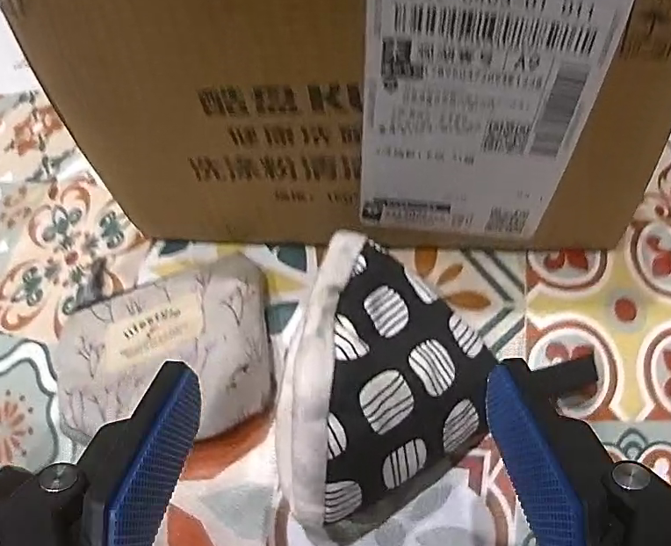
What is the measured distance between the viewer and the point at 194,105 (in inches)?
6.85

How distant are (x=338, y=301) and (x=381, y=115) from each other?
0.06 metres

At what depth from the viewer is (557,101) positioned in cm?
15.3

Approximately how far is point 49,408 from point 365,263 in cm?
16.1

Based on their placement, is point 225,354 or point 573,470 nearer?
point 573,470

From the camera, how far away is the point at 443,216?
214 millimetres

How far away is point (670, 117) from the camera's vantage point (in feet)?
0.50

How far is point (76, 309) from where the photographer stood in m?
0.23

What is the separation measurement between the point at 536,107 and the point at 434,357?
0.286ft

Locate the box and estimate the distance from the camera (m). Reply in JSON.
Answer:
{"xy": [334, 76], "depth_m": 0.158}

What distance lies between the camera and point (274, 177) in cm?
20.3

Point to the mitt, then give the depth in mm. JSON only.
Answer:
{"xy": [385, 383], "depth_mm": 159}

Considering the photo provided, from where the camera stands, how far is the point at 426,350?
17.6 centimetres

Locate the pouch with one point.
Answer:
(166, 351)

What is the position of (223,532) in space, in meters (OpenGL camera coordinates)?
(-0.042, -0.099, -0.187)

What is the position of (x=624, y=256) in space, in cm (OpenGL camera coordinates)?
(13.3, 0.5, -22.4)

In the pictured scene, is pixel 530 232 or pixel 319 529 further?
pixel 530 232

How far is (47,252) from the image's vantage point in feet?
0.89

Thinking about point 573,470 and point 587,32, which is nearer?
point 573,470

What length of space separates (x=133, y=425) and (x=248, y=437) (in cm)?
11.6
